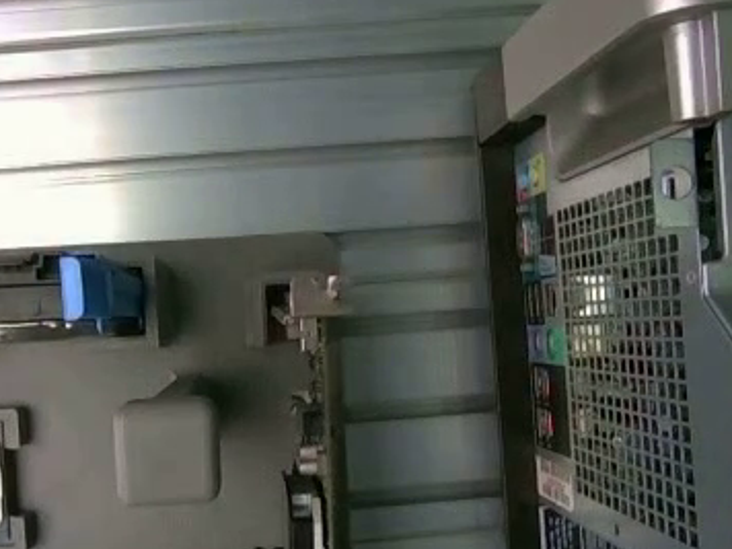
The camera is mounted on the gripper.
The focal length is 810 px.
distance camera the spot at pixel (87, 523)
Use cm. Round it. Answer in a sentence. From the viewpoint of this photo, the spot at pixel (87, 523) is 34 cm away.
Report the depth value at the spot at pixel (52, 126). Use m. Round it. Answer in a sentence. Seen from the camera, the spot at pixel (52, 126) lies at a depth of 0.36 m.
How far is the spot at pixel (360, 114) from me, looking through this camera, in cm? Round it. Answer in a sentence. The estimated depth of the spot at pixel (360, 114) from the camera is 38 cm.
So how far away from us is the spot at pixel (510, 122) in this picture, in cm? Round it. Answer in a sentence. From the viewpoint of this photo, the spot at pixel (510, 122) is 34 cm away.
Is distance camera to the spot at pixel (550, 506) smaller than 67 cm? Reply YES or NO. YES.
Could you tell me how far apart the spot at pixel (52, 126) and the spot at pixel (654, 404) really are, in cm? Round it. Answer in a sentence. Taking depth into account, the spot at pixel (52, 126) and the spot at pixel (654, 404) are 27 cm apart.
